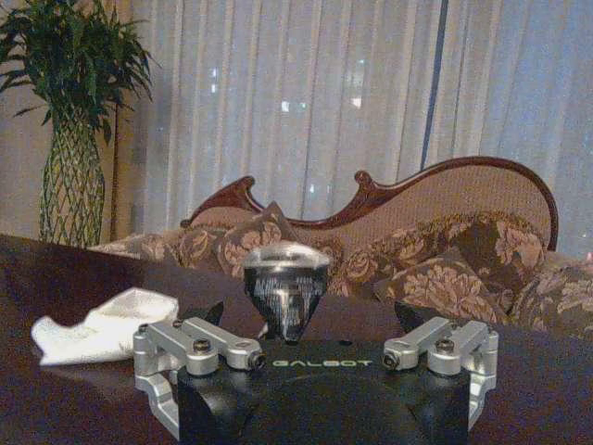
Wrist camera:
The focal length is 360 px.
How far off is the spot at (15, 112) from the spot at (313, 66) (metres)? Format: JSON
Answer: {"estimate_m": 2.01}
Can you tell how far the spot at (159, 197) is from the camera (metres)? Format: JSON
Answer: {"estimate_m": 2.66}
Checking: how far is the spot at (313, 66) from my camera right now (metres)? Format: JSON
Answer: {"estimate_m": 2.27}
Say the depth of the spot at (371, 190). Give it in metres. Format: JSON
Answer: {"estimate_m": 1.69}
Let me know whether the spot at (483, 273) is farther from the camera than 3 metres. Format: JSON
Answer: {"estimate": false}
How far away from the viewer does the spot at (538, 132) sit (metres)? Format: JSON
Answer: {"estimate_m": 2.02}
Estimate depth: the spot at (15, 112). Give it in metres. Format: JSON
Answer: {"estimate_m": 2.41}
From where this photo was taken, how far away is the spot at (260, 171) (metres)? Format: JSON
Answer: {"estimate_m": 2.45}
